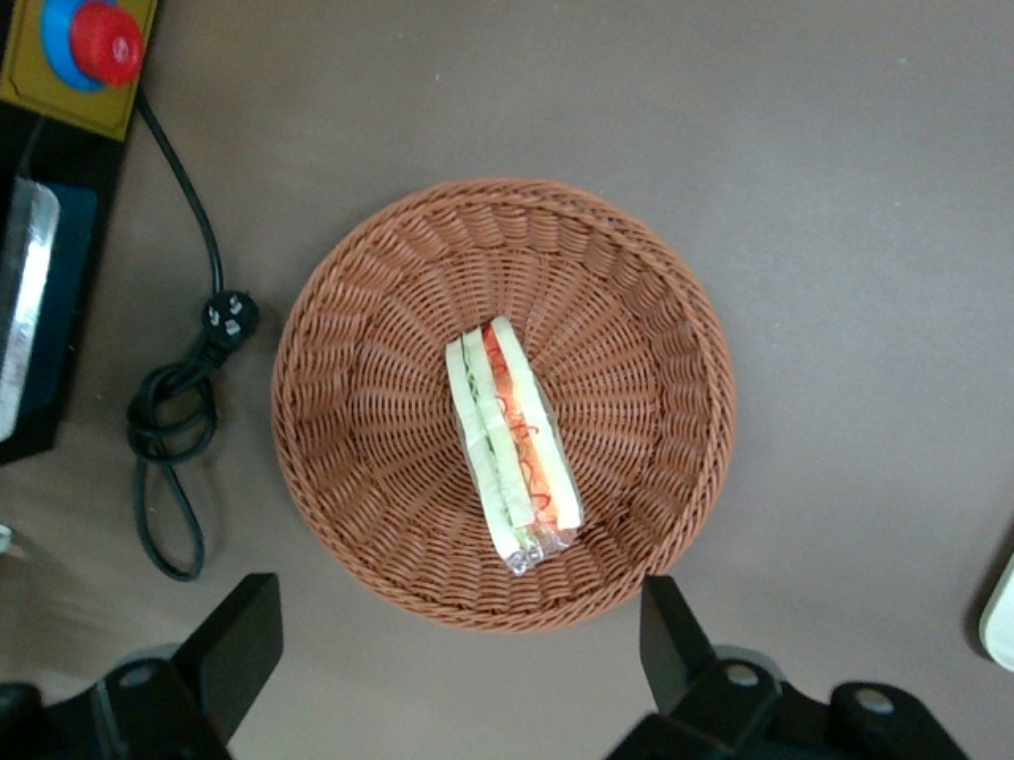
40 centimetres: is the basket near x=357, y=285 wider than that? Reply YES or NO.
NO
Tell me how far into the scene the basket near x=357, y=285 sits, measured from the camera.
about 395 millimetres
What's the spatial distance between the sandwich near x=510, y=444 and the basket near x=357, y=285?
about 146 millimetres
